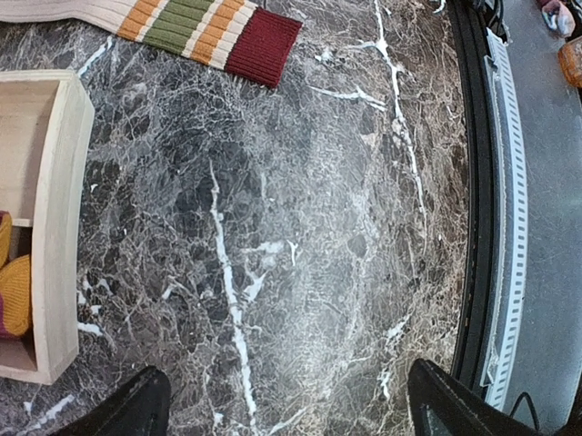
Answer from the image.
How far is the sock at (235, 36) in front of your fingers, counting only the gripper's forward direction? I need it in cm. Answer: 17.7 centimetres
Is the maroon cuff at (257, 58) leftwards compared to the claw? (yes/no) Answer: Yes
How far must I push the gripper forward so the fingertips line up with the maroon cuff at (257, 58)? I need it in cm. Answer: 17.4 centimetres
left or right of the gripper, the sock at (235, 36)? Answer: Left
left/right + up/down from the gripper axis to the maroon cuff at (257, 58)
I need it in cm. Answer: Left: 2.2 centimetres and up: 11.0 centimetres
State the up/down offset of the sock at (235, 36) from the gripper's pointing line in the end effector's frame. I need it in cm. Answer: Up: 12.8 centimetres
